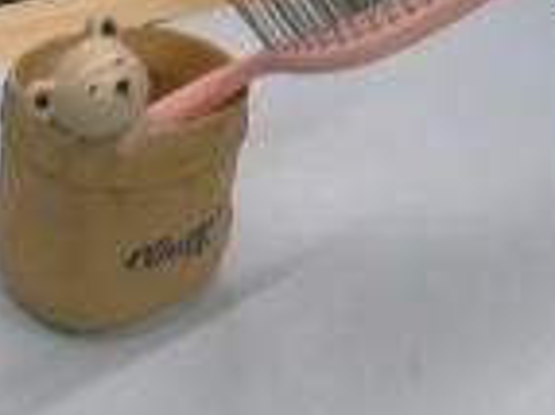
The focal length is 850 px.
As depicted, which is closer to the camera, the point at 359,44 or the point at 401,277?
the point at 359,44

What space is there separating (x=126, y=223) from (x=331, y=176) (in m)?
0.146

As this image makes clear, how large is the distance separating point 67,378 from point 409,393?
0.366ft

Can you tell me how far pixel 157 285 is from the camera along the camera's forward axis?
0.274 metres

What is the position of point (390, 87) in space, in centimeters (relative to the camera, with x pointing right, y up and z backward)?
(5.8, 6.4, -45.4)

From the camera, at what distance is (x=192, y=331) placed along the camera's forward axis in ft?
0.940

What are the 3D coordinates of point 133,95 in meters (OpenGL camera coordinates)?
(-0.039, 0.030, -0.222)

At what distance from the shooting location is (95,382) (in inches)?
10.29

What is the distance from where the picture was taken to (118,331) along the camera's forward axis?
280 millimetres

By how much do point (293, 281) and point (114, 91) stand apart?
12.4cm

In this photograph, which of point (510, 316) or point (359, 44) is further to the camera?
point (510, 316)

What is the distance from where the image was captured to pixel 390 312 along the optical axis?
313 millimetres

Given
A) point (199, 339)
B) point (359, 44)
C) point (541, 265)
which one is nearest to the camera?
point (359, 44)

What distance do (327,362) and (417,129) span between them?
0.172m

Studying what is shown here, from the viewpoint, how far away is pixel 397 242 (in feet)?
1.144

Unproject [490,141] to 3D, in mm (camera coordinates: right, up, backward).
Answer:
(104, 32, -427)

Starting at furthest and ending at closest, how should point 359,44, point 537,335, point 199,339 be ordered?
point 537,335 > point 199,339 > point 359,44

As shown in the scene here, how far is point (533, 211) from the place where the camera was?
0.383 m

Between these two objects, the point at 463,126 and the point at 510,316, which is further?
the point at 463,126

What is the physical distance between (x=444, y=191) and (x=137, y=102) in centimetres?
19.6

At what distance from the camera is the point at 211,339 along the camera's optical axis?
286mm

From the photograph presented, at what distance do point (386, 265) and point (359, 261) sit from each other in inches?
0.43

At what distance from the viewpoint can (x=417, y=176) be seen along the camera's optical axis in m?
0.390
